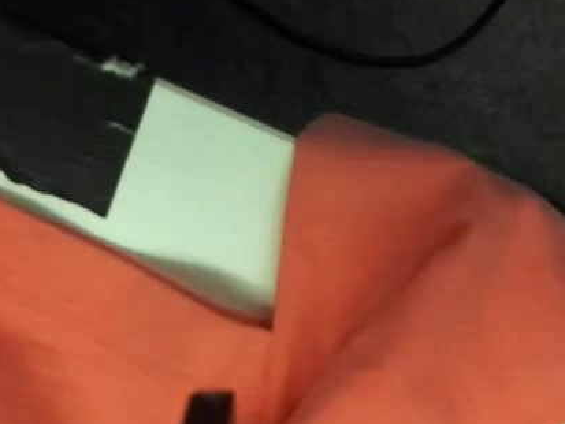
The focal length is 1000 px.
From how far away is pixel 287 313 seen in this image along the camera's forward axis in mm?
243

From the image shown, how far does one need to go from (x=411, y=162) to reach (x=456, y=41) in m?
0.703

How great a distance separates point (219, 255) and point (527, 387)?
80mm

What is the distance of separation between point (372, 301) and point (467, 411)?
0.034 meters

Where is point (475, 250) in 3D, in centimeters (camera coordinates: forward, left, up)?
(22.9, -4.4, -0.9)

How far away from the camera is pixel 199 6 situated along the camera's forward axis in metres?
0.938

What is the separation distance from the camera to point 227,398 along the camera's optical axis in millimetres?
149

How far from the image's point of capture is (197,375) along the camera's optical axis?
244mm

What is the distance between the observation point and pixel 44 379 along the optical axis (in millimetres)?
242

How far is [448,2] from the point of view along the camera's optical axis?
3.021ft

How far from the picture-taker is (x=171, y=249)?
0.247 meters

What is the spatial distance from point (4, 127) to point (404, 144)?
9.5 cm

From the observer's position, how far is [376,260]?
0.793 feet

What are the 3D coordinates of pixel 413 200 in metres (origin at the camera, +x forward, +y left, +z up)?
(0.239, -0.031, 0.003)

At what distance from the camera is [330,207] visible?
242 mm

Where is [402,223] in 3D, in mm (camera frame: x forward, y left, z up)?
(240, -29, -3)

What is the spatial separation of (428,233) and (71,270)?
0.086 meters

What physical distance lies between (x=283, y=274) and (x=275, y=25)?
2.344 feet
